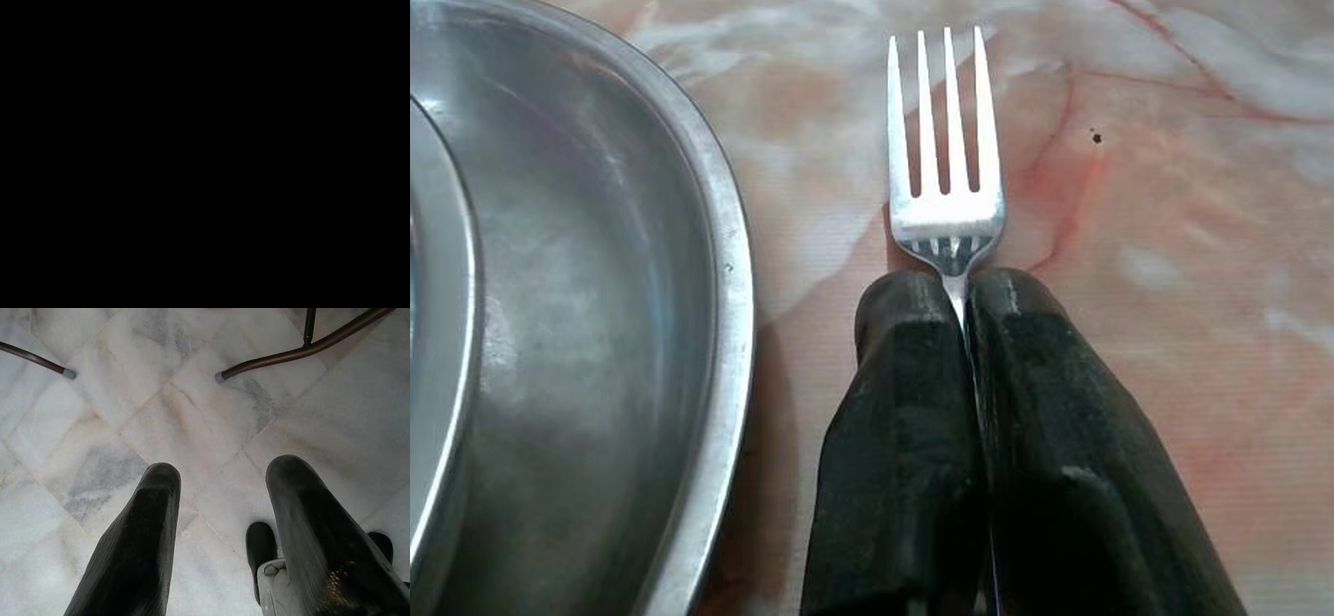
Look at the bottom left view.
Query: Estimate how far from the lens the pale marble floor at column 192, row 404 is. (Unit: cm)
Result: 69.0 cm.
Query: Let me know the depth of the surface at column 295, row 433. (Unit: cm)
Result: 64.9 cm.
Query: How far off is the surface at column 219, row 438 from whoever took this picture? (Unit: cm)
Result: 67.0 cm from the camera.
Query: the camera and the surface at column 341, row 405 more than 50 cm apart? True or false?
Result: true
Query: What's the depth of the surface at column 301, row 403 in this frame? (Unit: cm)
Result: 65.6 cm from the camera.
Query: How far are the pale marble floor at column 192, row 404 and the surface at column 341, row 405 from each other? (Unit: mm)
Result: Estimated: 374 mm.
